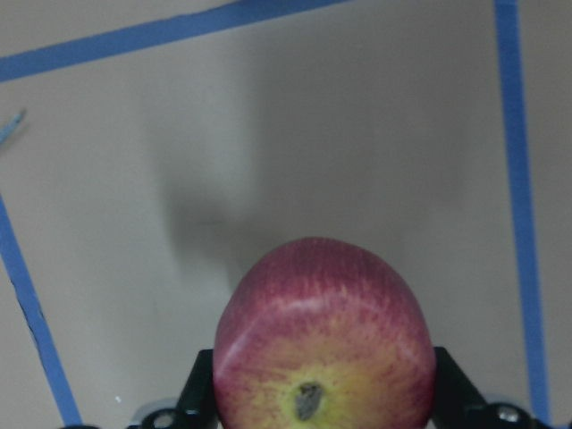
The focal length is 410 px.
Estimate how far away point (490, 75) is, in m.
0.178
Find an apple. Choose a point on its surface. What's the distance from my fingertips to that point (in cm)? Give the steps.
Where the fingertips would meet: at (320, 364), depth ≈ 16.0 cm
Apple: at (323, 348), depth ≈ 11.7 cm
Forward = object depth − fingertip depth = 11.7 − 16.0 = -4.3 cm
Right of the fingertips ≈ -0.3 cm
Down from the fingertips ≈ -2.0 cm
Total distance = √(forward² + right² + down²) = √((-4.3)² + (-0.3)² + (-2.0)²) = 4.8 cm
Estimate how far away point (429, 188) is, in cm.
18.8
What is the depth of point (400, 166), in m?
0.185
